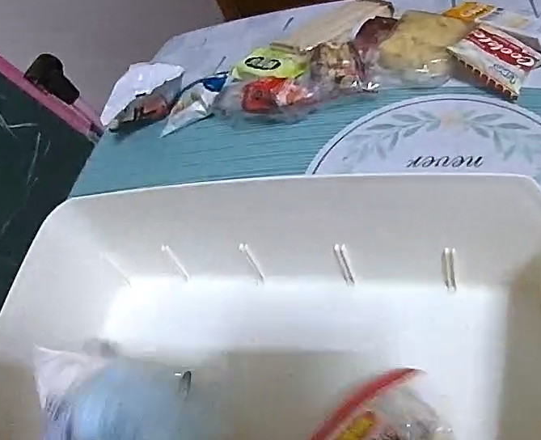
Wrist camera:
Operator: delta depth point [174, 249] vs point [530, 260]?
1. 4.2 centimeters
2. 9.1 centimeters
Robot: 2
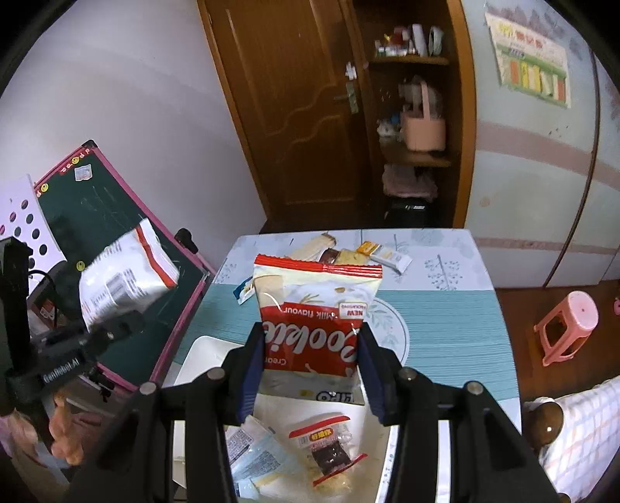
Operator: delta depth point [267, 201] vs point [190, 180]?
1. 72.9 centimeters
2. 36.8 centimeters
Robot: 1
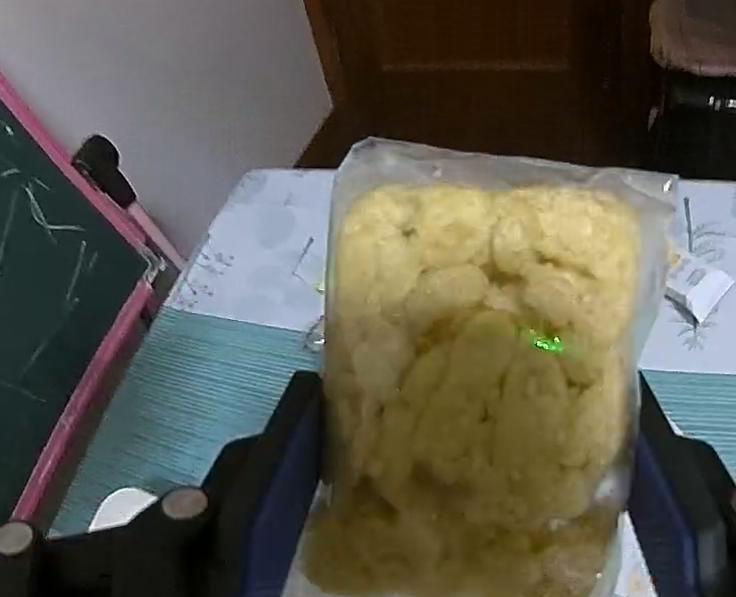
Operator: delta depth point [7, 422] vs point [653, 198]?
1. 51.0 centimeters
2. 27.3 centimeters
Robot: 1
